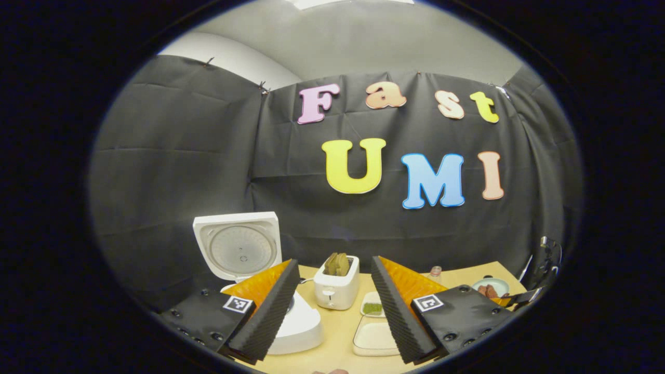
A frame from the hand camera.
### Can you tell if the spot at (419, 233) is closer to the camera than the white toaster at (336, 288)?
No

